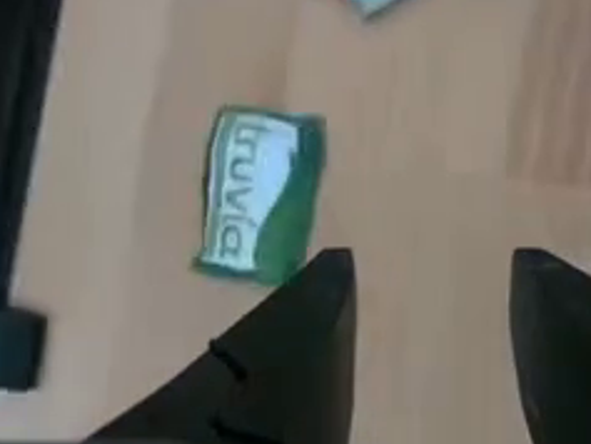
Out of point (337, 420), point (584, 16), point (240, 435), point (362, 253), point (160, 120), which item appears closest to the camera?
point (240, 435)

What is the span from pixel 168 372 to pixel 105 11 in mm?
118

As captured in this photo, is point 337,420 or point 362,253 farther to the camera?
point 362,253

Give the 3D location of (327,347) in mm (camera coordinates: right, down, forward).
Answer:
(3, 12, 77)

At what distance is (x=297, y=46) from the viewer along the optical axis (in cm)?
23.3

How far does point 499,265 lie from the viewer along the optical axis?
0.676 ft

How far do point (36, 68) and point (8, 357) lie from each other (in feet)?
0.32

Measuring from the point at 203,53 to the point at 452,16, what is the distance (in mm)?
79

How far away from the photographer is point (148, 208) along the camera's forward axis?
0.26 meters

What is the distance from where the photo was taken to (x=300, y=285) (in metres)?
0.09

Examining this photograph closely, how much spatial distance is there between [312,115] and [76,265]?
3.75 inches

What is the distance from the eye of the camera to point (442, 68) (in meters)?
0.21

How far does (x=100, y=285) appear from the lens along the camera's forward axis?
26.3cm

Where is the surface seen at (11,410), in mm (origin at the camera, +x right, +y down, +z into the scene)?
(-93, 61, 278)

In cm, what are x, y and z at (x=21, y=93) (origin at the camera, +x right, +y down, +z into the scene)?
(-9.4, -4.5, 28.1)

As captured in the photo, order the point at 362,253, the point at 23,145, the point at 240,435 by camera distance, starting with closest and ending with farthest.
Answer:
1. the point at 240,435
2. the point at 362,253
3. the point at 23,145

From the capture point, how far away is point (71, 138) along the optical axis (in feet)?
0.89

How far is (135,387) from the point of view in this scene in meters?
0.26

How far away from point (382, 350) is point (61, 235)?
0.12 m

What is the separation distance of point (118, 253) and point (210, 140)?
48 mm

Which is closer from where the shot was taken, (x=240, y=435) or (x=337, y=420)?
(x=240, y=435)

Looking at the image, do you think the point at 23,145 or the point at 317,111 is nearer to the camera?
the point at 317,111

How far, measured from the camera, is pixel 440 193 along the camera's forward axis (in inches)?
8.41
